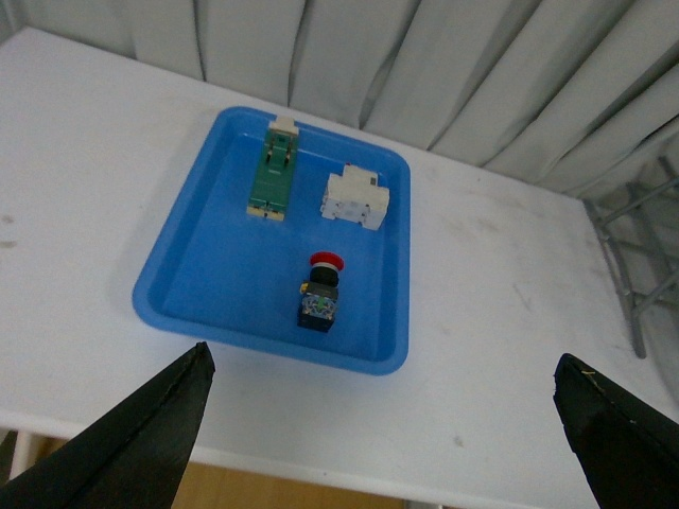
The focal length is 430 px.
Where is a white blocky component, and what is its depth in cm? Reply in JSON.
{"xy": [354, 198], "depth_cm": 49.9}
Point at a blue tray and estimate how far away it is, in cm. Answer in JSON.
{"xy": [225, 270], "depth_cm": 44.0}
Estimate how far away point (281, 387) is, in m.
0.389
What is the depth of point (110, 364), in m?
0.359
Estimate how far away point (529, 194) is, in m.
0.673
